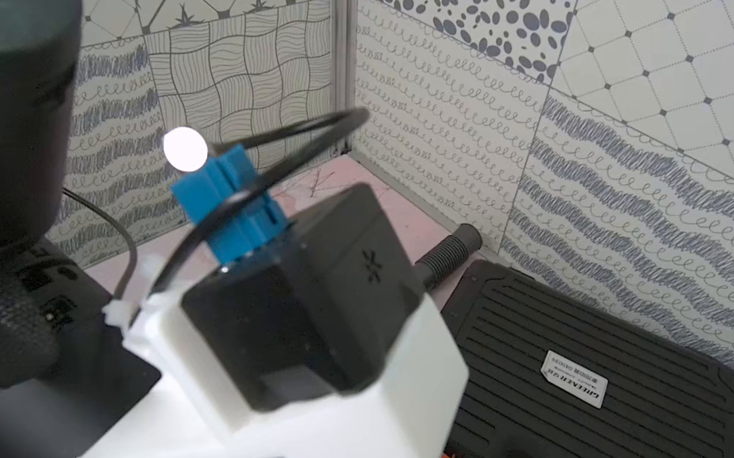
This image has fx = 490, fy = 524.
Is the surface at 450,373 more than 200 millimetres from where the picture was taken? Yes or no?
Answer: no
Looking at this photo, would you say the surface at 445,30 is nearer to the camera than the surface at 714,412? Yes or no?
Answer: no
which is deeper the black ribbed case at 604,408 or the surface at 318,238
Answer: The black ribbed case at 604,408 sits farther back.
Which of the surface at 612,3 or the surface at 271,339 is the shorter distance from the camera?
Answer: Should be the surface at 271,339.
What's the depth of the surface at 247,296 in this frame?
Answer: Around 79 millimetres.
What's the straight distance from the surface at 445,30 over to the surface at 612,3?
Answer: Just about 246 millimetres.
